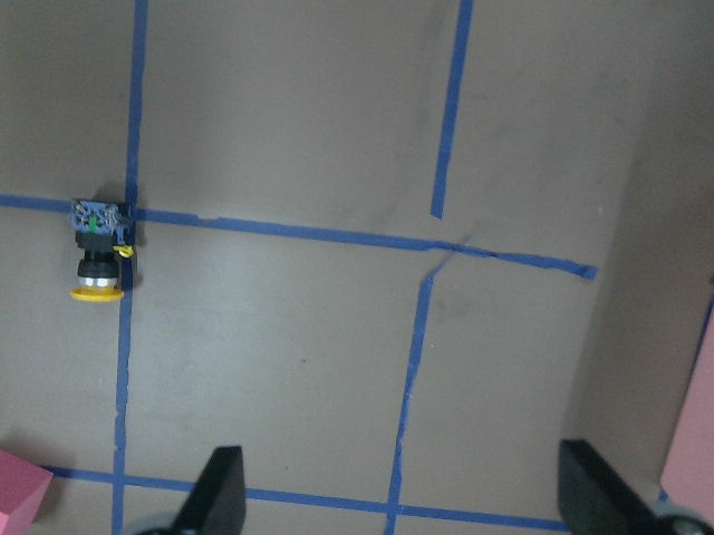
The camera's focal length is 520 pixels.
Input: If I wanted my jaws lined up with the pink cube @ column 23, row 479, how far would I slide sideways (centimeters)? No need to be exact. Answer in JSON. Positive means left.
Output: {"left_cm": 30}
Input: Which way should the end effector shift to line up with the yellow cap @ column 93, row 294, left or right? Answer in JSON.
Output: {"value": "left"}
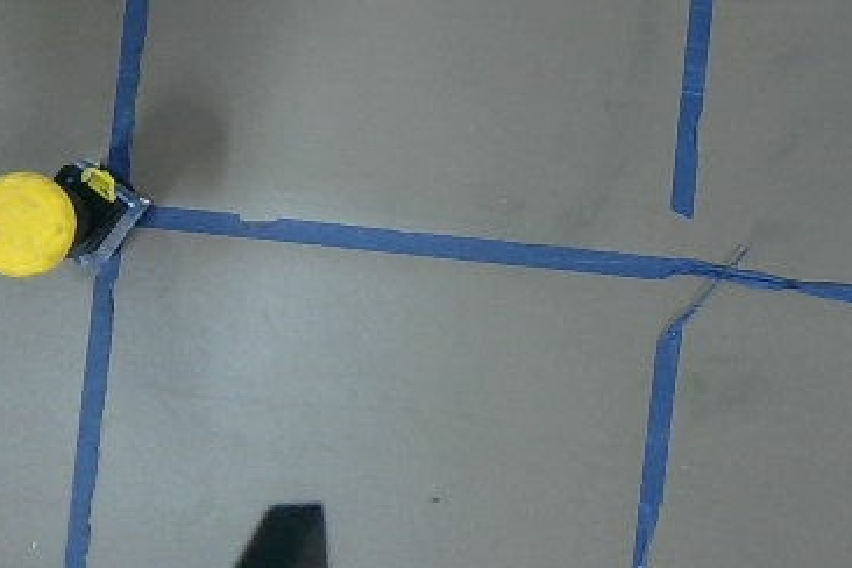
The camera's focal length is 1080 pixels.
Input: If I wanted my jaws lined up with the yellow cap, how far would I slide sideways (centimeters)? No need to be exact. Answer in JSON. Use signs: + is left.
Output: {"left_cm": 21}
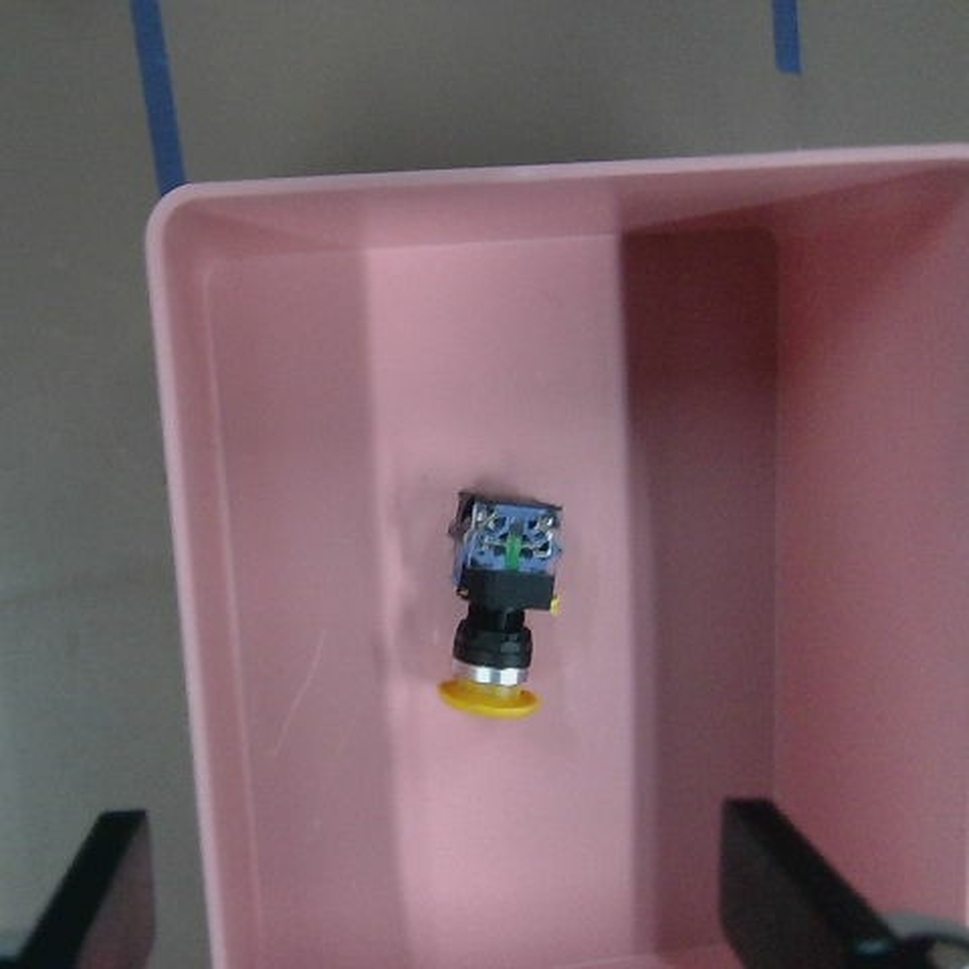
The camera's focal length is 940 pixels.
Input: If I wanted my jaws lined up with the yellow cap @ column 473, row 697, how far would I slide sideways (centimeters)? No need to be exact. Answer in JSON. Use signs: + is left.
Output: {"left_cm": -3}
